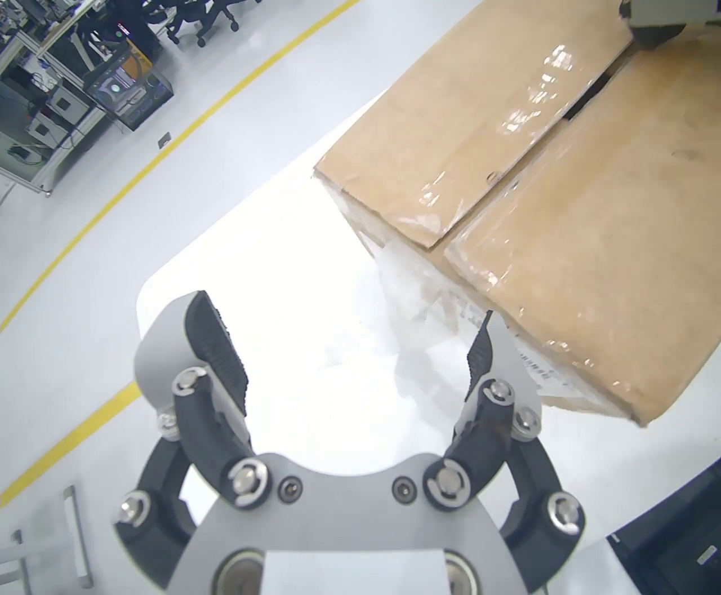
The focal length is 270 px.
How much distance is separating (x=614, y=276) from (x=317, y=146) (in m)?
0.441

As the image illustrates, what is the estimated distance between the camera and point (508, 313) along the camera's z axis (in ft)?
0.440

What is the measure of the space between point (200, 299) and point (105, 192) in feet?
8.846

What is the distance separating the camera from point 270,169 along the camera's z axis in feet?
4.549

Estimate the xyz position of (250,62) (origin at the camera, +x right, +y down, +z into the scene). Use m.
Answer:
(-0.698, -1.664, 1.790)

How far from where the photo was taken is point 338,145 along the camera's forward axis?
0.666ft

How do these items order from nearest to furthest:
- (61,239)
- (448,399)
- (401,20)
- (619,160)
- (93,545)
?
1. (619,160)
2. (448,399)
3. (93,545)
4. (401,20)
5. (61,239)

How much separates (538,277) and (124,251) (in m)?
2.126

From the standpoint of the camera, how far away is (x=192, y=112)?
183.9 centimetres

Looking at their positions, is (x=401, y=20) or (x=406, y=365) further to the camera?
(x=401, y=20)

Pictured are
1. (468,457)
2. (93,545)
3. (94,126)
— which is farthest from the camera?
(94,126)

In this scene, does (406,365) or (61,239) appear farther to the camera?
(61,239)

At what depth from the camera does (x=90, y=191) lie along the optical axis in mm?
2019

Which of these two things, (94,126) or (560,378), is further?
(94,126)

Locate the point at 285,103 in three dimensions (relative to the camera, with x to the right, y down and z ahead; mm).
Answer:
(-375, -1143, 1518)

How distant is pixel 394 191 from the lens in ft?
0.576

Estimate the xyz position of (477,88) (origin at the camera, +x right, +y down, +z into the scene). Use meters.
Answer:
(0.088, -0.147, 0.178)

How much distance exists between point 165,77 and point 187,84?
1.533ft

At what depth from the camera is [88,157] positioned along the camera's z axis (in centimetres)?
224.9

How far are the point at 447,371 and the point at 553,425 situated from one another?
4.09 inches

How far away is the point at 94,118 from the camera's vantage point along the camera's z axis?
7.101ft

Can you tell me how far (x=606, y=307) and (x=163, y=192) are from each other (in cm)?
212.1

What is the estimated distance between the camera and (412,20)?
1.400 meters
